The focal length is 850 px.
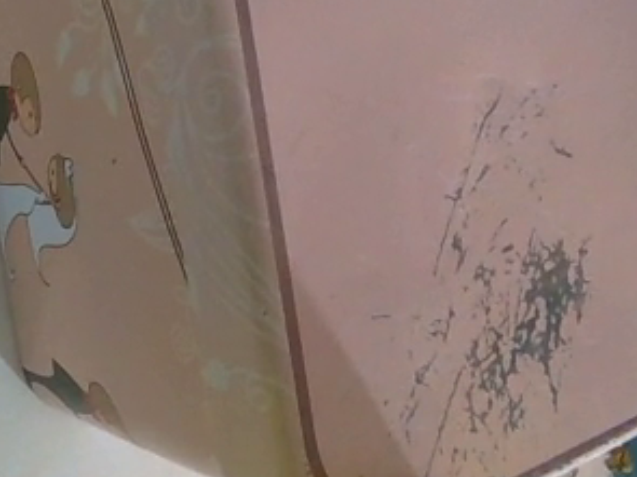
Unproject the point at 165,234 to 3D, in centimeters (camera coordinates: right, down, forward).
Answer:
(-1.8, -0.1, 9.6)

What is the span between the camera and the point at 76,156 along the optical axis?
112mm

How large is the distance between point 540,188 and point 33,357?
87mm

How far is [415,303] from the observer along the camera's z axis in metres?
0.095

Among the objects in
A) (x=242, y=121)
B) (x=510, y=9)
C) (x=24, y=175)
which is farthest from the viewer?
(x=24, y=175)

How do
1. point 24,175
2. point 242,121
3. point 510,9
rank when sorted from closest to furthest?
point 242,121
point 510,9
point 24,175

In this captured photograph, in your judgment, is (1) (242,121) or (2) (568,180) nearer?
(1) (242,121)

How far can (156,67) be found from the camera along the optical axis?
0.091 meters

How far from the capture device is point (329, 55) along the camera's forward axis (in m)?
0.088

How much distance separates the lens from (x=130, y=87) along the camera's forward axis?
0.316 feet

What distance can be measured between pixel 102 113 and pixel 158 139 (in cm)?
1.4

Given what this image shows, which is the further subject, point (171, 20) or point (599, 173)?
point (599, 173)

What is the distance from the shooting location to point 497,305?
10.3 cm

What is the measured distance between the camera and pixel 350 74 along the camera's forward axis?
0.296ft

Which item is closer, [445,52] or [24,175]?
[445,52]

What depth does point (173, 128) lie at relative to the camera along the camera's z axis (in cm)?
9.0

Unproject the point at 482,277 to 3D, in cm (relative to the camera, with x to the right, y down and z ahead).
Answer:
(1.9, 0.4, 10.2)

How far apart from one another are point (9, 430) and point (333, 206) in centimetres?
9.0

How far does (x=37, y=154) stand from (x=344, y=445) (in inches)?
2.59

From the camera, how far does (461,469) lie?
0.097 meters

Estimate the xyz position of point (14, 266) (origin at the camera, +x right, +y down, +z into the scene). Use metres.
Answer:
(-0.052, 0.005, 0.141)
